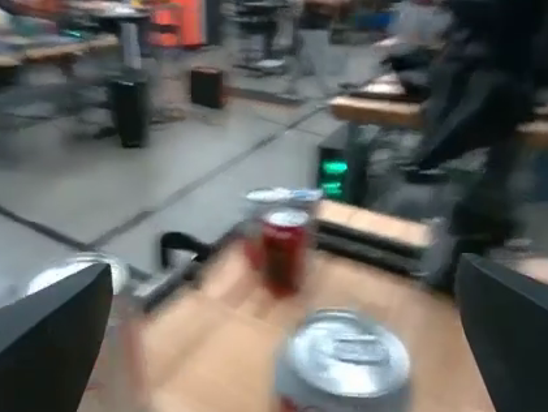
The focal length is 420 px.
what's the gap in depth from the can @ x=342, y=369 to the spot at x=152, y=385
(Unit: inches)
Answer:
approx. 4.9 inches
Does the spot at x=193, y=241 sit beyond the 60 inches mark from the camera? Answer yes or no.
Answer:
no
How far into the scene is the spot at x=322, y=149, counting from the camera in inches?
Answer:
approx. 91.1 inches
Is the spot at x=4, y=94 out past 60 inches from the camera? Answer yes or no.
Answer:
yes
What's the distance to the spot at x=522, y=29 from the camera position in inches?
Answer:
approx. 11.8 inches
